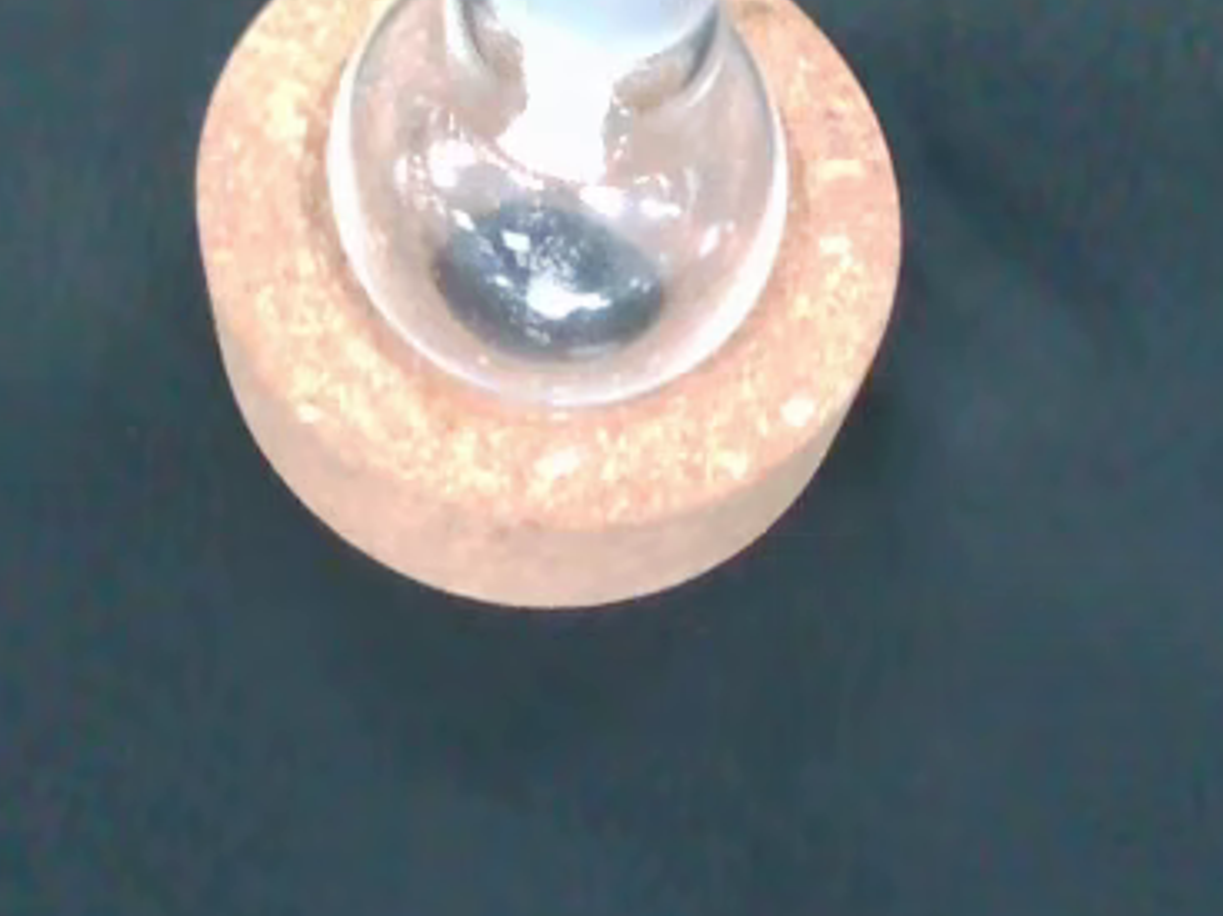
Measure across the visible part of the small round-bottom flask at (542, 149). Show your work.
Actual span: about 4.8 cm
Endpoints: (331, 149), (781, 149)
Span in the image = 781 - 331 = 450 px
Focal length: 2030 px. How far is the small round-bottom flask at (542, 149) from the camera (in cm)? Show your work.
Depth = focal length * actual span / span in the image = 2030 * 4.8 / 450 = 21.7 cm
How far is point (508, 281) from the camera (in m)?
0.215
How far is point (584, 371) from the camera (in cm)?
22.0
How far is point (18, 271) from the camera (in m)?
0.244
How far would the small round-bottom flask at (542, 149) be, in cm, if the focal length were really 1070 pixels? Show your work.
Depth = focal length * actual span / span in the image = 1070 * 4.8 / 450 = 11.4 cm
